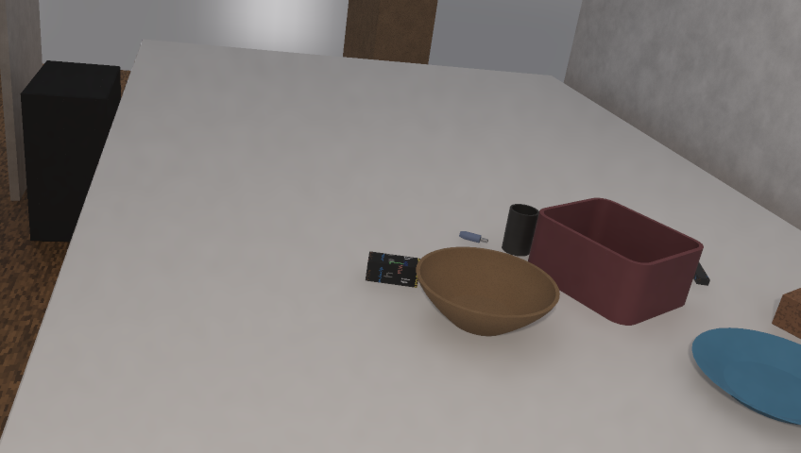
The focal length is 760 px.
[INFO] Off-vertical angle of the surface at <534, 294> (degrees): 41 degrees
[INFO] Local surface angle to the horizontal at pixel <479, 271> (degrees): 49 degrees
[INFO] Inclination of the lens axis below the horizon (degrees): 24 degrees
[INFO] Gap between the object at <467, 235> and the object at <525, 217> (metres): 0.019 m
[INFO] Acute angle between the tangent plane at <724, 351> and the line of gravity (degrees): 62 degrees
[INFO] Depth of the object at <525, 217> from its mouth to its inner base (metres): 0.054 m
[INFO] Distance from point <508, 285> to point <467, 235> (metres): 0.166 m
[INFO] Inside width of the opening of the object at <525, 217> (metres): 0.034 m
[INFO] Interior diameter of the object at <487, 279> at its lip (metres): 0.148 m
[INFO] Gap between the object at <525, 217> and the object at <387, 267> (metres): 0.160 m
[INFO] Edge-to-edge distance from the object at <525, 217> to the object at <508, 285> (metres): 0.110 m
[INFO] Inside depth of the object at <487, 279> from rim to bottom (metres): 0.042 m
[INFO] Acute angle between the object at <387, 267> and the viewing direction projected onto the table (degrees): 88 degrees
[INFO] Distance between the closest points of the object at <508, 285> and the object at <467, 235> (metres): 0.130 m
